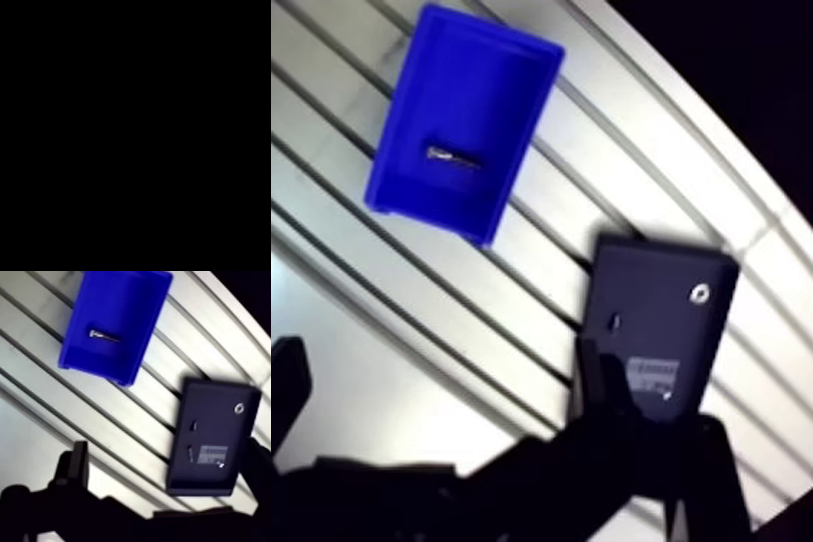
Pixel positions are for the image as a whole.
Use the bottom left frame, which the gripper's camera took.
Q1. camera to point (31, 345) longer than camera to point (156, 508)?
A. Yes
B. No
A1. B

Q2. camera to point (141, 355) longer than camera to the pale label at (214, 451)?
A. No
B. Yes
A2. A

Q3. camera to point (5, 415) longer than camera to point (146, 473)?
A. Yes
B. No
A3. B

Q4. So how far away from us is point (91, 387) in this picture?
A. 11.6 cm
B. 47.8 cm
C. 5.7 cm
D. 23.5 cm
A4. B

Q5. Estimate the distance between the camera and point (107, 431).
A. 72.5 cm
B. 50.9 cm
A5. B

